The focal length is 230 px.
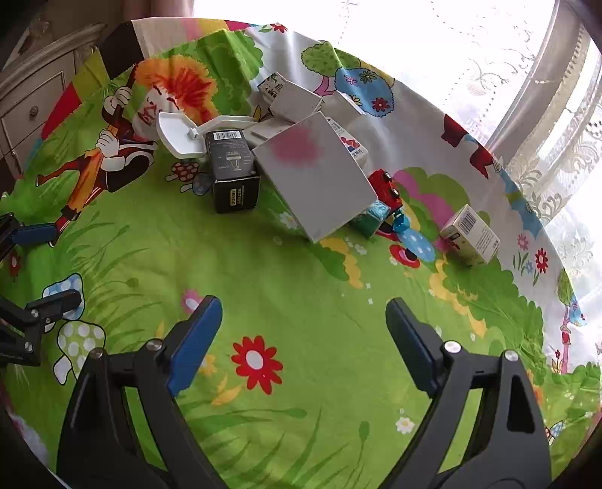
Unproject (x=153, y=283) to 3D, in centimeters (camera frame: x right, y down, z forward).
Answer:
(-11.4, 3.8, 14.5)

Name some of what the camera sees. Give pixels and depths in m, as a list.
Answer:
- red toy car (386,186): 0.238 m
- lone carton (470,235): 0.218 m
- teal cube (373,218): 0.210 m
- black box (233,169): 0.181 m

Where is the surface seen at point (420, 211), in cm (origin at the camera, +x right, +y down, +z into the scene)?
(14.9, -2.9, 27.2)

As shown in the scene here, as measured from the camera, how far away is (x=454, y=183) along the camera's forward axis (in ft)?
0.877

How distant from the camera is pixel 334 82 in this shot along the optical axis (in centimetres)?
28.4

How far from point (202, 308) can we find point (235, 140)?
169 millimetres

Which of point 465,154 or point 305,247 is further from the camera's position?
point 465,154

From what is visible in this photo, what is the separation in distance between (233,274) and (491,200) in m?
0.345

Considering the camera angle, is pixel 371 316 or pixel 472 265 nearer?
pixel 371 316

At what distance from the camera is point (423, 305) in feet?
0.636

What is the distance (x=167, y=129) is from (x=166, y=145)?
0.021m

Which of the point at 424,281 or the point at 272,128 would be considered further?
the point at 272,128

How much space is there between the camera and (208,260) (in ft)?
0.558

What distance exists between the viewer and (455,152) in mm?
262

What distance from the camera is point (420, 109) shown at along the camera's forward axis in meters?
0.269

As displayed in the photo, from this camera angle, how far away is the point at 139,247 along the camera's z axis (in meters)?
0.158

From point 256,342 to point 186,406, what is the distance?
7.0cm

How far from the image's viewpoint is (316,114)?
0.559ft
